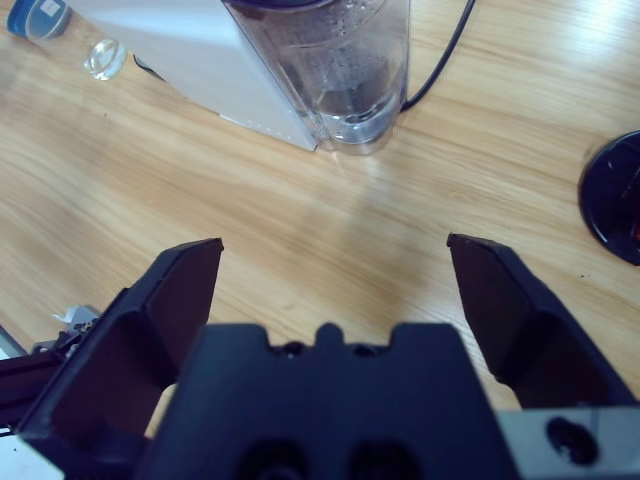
How far from the camera would you say the surface at (548, 166) is? In cm, please.
24.4 cm.
Of the surface at (162, 137) and the surface at (420, 71), which is a longer way from the camera?
The surface at (162, 137).
Looking at this photo, what's the depth of the surface at (444, 132)? In cm, please.
26.9 cm.
What depth does the camera see the surface at (595, 196) at? In cm, please.
22.7 cm.
